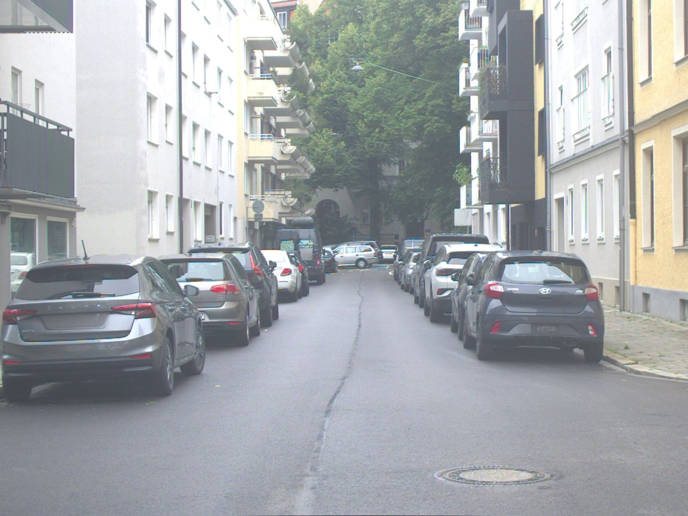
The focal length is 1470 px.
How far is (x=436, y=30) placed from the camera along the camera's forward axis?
3027 inches

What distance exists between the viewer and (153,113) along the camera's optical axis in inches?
1644

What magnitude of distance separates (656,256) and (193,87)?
2323 cm

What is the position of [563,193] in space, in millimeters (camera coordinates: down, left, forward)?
(-1878, -6442, 43152)

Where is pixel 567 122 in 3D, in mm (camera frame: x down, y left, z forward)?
(-3933, -6516, 42887)

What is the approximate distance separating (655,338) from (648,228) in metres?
7.48

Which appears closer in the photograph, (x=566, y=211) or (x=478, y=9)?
(x=566, y=211)

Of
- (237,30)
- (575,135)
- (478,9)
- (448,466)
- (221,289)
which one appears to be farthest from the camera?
(478,9)

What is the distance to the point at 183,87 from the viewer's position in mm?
47438

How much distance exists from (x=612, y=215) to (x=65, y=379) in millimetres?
22453

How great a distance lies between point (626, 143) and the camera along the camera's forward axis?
32489 millimetres

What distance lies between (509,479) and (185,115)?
39.7 meters

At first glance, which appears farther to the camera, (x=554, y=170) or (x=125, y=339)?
(x=554, y=170)

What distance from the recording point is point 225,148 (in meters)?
57.9

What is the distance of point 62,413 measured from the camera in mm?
14245

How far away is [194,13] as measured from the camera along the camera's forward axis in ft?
165

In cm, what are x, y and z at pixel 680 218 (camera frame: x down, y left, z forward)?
(-73, -621, 2721)

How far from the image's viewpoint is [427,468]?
9.73 m

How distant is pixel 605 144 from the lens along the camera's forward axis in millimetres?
35685

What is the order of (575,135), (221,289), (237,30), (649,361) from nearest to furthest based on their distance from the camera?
1. (649,361)
2. (221,289)
3. (575,135)
4. (237,30)

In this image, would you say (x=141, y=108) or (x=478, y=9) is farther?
(x=478, y=9)

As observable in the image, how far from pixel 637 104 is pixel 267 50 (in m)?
43.6

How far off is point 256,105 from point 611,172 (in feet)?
113
